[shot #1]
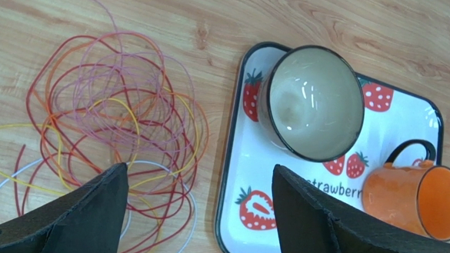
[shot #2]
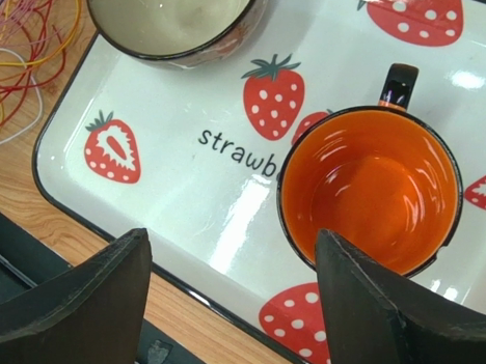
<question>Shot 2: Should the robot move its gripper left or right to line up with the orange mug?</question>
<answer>right</answer>
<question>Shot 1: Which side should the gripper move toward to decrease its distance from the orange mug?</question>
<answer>right</answer>
